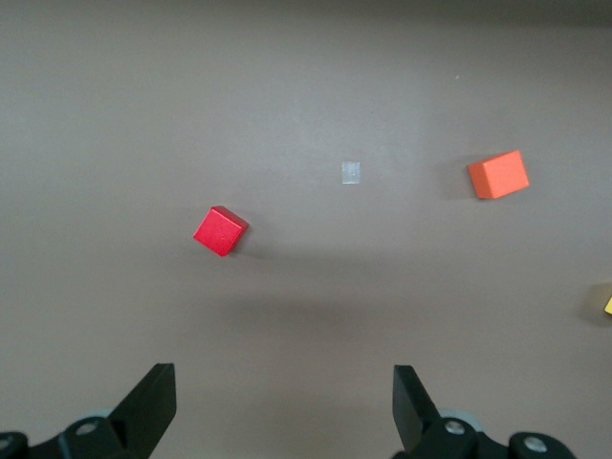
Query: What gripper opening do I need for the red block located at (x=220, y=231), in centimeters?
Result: That'd be about 5.4 centimeters.
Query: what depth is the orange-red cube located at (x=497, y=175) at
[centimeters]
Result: It's about 47.1 centimeters away.
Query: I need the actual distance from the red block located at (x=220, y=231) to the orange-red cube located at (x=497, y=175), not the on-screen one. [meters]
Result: It's about 0.363 meters.
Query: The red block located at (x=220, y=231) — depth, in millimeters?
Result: Looks like 477 millimeters.
